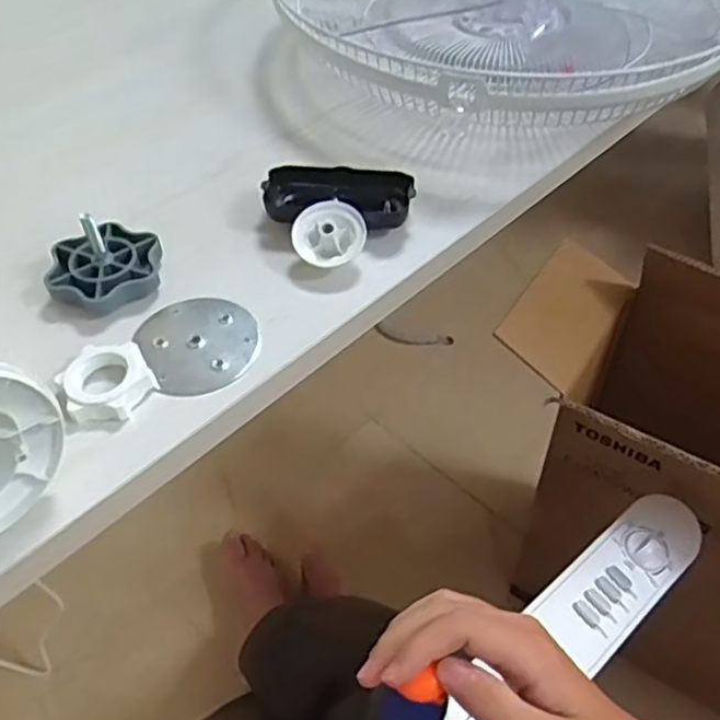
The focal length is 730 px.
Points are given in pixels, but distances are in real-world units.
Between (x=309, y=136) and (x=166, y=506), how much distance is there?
76.2 cm

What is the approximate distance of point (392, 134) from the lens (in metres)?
0.643

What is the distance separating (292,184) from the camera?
573mm

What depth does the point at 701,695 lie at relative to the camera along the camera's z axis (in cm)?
100.4

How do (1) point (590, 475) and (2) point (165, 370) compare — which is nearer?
(2) point (165, 370)

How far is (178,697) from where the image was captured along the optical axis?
1062 millimetres

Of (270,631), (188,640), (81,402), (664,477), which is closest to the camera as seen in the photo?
(81,402)

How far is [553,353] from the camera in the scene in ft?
2.779

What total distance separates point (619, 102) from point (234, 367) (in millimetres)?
372

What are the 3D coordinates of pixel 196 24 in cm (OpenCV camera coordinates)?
(-17.2, -35.5, 78.9)

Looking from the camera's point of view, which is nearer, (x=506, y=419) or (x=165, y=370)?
(x=165, y=370)

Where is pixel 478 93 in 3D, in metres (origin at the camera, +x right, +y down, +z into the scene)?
(0.090, -0.200, 0.548)

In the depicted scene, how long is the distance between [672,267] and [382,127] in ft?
1.253

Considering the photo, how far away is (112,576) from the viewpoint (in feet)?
3.759

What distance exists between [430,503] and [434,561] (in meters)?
0.098

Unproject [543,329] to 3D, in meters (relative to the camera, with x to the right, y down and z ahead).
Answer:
(0.217, -0.035, 0.855)

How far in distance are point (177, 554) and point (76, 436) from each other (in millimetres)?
799

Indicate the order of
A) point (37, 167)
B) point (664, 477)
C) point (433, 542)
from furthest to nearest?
point (433, 542), point (664, 477), point (37, 167)

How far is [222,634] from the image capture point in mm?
1112

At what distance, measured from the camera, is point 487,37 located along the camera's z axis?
704 millimetres

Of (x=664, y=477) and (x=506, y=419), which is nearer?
(x=664, y=477)

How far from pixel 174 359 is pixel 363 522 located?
850 millimetres

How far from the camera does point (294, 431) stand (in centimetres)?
137.6
